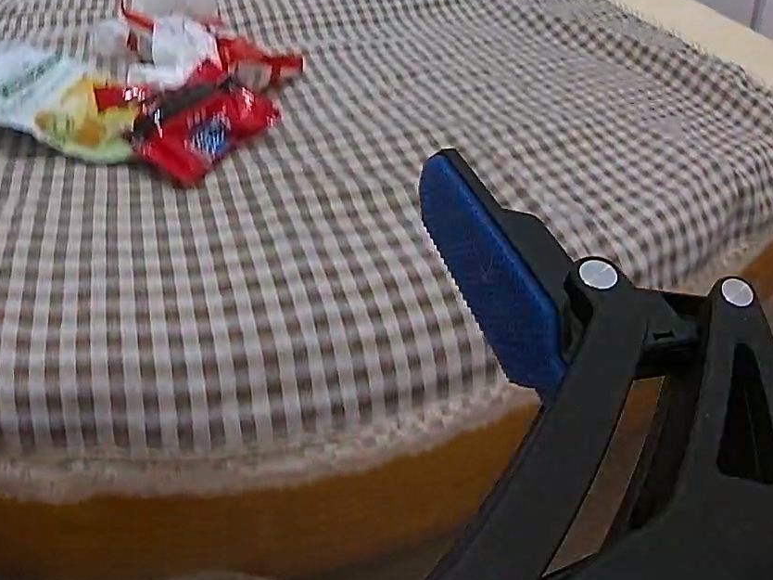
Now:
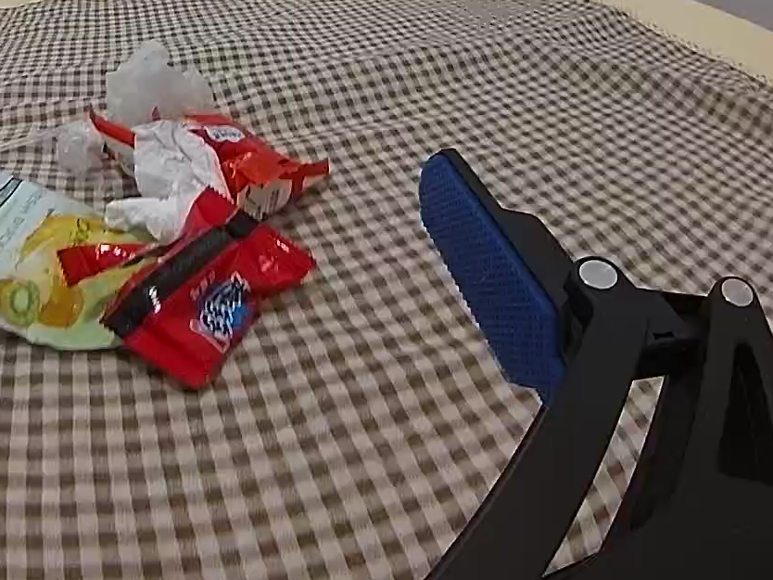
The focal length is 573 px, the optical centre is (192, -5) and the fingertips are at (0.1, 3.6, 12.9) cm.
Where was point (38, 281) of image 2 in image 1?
[74, 115]
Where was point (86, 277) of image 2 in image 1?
[111, 108]
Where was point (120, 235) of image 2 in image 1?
[139, 86]
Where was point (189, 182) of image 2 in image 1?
[192, 57]
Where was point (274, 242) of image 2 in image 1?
[252, 98]
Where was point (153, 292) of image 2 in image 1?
[158, 117]
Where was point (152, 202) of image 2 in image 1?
[163, 71]
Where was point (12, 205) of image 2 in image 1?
[54, 72]
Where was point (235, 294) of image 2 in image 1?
[219, 130]
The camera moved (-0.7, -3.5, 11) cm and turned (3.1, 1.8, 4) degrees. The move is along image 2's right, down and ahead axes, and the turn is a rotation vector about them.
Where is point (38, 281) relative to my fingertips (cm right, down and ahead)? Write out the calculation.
In image 1: (74, 115)
Lens distortion: too large to triangulate
Depth ≈ 25.1 cm
Right of the camera ≈ -7.6 cm
Down from the camera ≈ 14.2 cm
Offset = (right, down, depth) - fingertips = (-7.6, 14.2, 25.1) - (0.1, 3.6, 12.9) = (-7.7, 10.6, 12.2) cm
Is that point where the fingertips would close? no
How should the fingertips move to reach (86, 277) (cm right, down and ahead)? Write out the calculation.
In image 1: (111, 108)
Lens distortion: too large to triangulate
Depth ≈ 23.8 cm
Right of the camera ≈ -4.9 cm
Down from the camera ≈ 13.0 cm
Offset = (right, down, depth) - fingertips = (-4.9, 13.0, 23.8) - (0.1, 3.6, 12.9) = (-5.0, 9.4, 10.9) cm
Is that point where the fingertips would close? no
